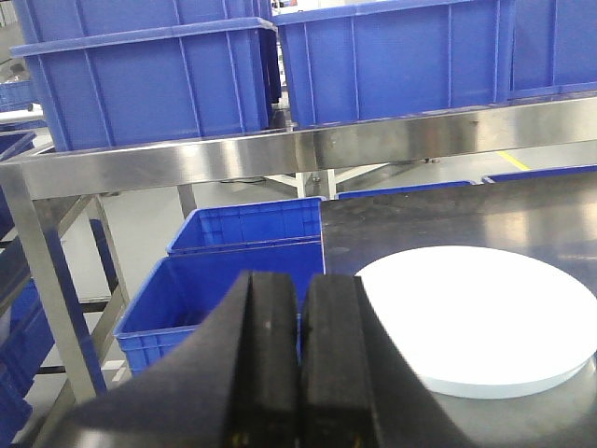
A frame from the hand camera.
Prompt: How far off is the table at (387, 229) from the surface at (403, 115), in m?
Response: The direct distance between the surface at (403, 115) and the table at (387, 229) works out to 0.22 m.

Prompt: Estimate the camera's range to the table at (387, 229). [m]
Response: The camera is separated from the table at (387, 229) by 0.55 m.

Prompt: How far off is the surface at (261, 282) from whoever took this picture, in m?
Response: The depth of the surface at (261, 282) is 0.11 m.

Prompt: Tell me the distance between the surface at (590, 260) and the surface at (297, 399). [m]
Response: The estimated distance from the surface at (297, 399) to the surface at (590, 260) is 0.45 m.

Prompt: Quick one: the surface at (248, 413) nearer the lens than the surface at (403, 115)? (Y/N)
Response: Y

